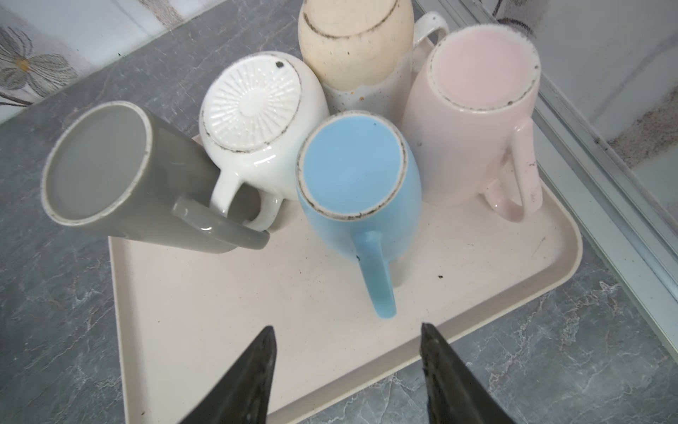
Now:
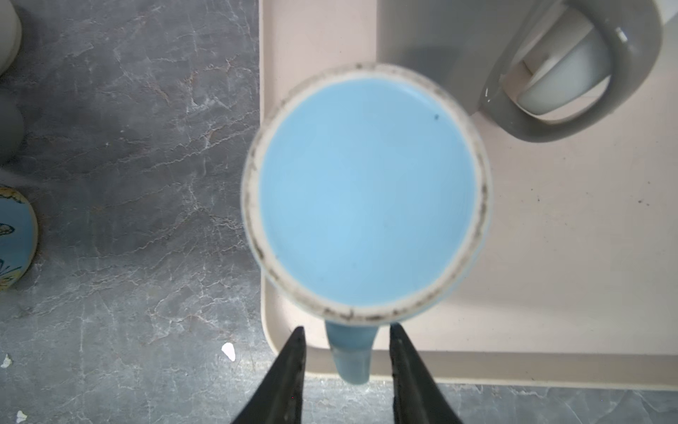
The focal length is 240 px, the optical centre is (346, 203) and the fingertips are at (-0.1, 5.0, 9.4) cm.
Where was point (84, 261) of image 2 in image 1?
out of view
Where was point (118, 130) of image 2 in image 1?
[23, 344]
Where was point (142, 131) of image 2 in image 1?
[41, 337]
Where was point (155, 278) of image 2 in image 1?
out of view
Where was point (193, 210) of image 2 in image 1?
[82, 383]
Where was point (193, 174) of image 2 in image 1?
[80, 354]
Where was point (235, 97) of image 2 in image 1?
[105, 283]
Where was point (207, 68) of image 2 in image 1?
[85, 270]
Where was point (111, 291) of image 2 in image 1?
out of view
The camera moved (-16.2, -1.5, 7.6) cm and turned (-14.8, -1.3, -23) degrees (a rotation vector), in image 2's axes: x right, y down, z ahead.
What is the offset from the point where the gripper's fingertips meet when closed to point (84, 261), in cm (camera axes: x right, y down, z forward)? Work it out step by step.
Match in image 1: out of view, so can't triangulate
Depth ≈ 18.7 cm
Right of the camera ≈ -20.6 cm
Down from the camera ≈ 4.2 cm
Offset = (right, down, depth) − fingertips = (-20.6, 4.2, 18.7) − (-0.1, 5.0, 9.4) = (-20.5, -0.8, 9.3) cm
Between the fingers? no
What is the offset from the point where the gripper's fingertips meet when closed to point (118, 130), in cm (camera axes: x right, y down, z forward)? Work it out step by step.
Match in image 1: (23, 344)
Lens distortion: small
Corrected for the turn = (23, 344) rotated by (14.8, 1.3, 23) degrees = (36, 148)
Disparity in x = 36 − 118 = -82 px
Pixels from centre = 36 − 346 = -310 px
Depth = (focal length × move right − pixels from centre × move ahead) ÷ disparity = (240 × (-16.2) − (-310) × 7.6) ÷ (-82) = (-3888 − (-2356)) ÷ (-82) = -1532 ÷ (-82) = 18.7 cm
Right of the camera ≈ -17.9 cm
Down from the camera ≈ -5.3 cm
Offset = (right, down, depth) − fingertips = (-17.9, -5.3, 18.7) − (-0.1, 5.0, 9.4) = (-17.8, -10.3, 9.3) cm
Between the fingers? no
